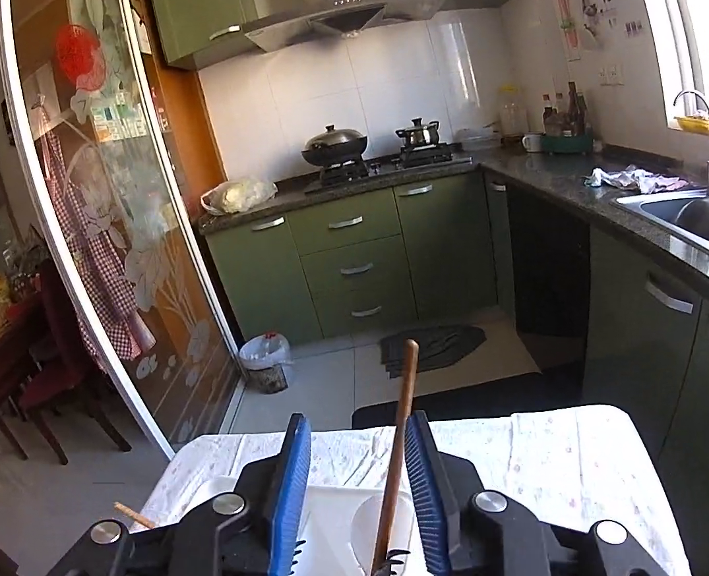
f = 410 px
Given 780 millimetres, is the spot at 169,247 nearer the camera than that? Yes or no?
no
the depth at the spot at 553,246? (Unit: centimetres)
Around 110.2 centimetres.
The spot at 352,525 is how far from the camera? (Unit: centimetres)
The spot at 352,525 sits about 20.1 centimetres away.
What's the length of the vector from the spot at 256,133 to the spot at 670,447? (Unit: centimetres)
Straight line: 228.0 centimetres.
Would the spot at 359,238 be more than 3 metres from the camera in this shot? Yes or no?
no
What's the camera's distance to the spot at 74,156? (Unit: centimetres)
I'd say 99.0 centimetres.
